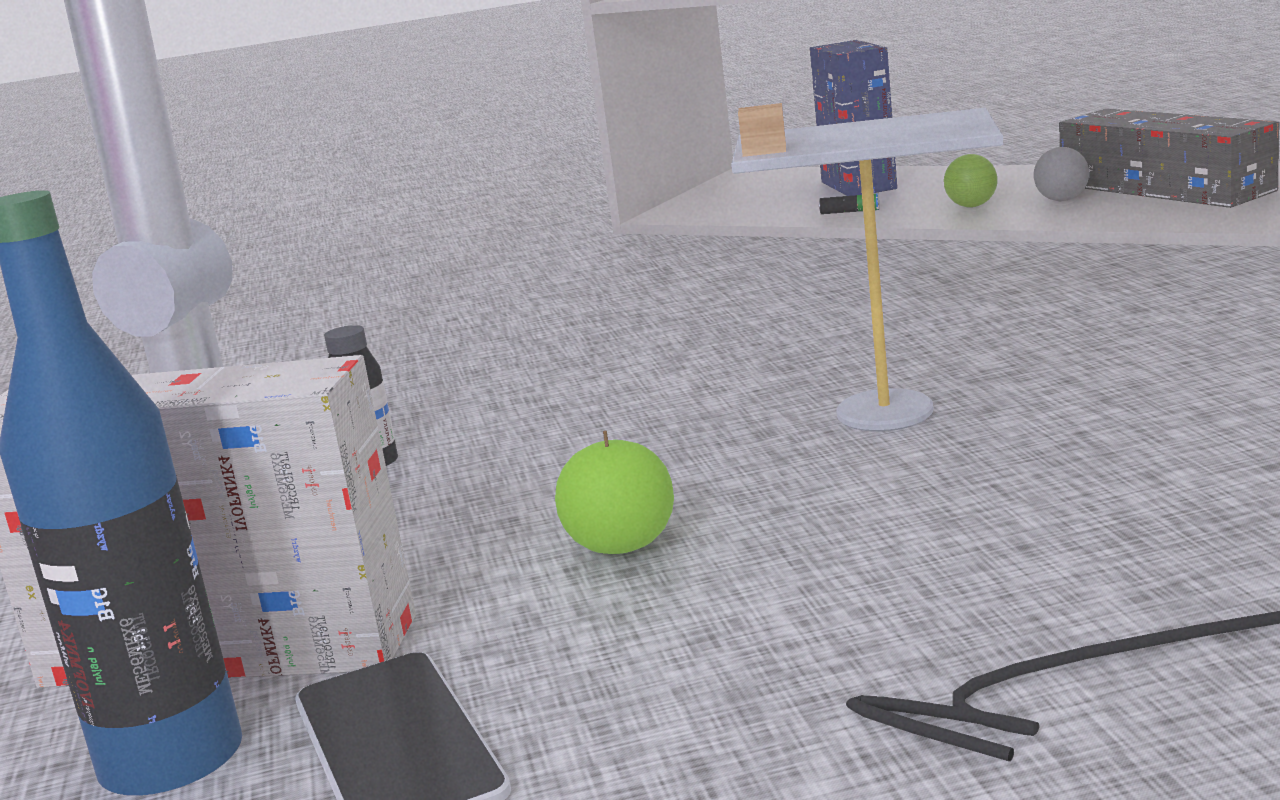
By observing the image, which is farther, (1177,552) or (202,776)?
(1177,552)

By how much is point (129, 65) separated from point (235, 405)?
347mm

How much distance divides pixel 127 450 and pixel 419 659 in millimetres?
213

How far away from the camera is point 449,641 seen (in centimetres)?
86.7

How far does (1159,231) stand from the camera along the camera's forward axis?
4.694ft

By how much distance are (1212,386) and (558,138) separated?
151.4 centimetres

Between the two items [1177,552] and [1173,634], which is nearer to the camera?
[1173,634]

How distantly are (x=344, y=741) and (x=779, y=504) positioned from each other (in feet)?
1.136

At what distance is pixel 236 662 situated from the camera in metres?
0.855

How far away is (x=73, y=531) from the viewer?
27.78 inches

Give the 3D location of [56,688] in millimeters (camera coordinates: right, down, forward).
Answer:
(-343, 169, 876)

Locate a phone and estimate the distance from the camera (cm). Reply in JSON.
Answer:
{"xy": [399, 735], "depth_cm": 76.2}

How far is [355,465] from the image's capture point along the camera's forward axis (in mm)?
820

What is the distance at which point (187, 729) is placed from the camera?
0.754 metres

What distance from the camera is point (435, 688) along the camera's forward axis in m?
0.802

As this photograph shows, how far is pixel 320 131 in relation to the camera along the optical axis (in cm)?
284.9

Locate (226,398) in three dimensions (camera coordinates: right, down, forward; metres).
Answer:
(-0.222, -0.001, 0.802)

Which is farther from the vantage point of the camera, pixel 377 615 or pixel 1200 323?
pixel 1200 323
